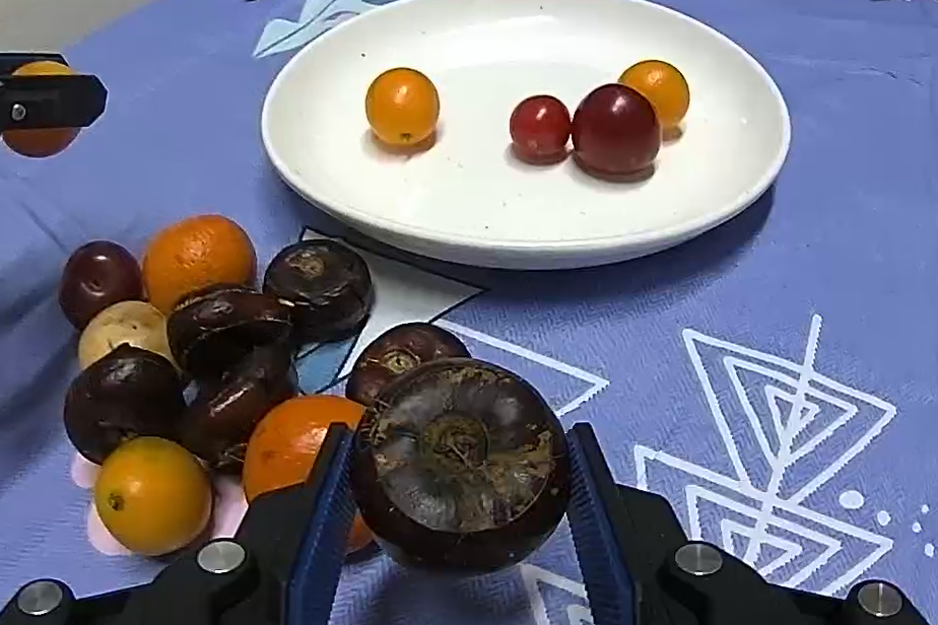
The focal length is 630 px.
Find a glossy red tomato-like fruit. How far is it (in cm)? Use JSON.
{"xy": [613, 129], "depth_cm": 25.2}
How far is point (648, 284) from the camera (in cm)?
23.3
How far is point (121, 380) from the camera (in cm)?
16.6
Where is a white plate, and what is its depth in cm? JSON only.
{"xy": [467, 202], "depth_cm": 26.6}
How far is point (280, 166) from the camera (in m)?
0.243
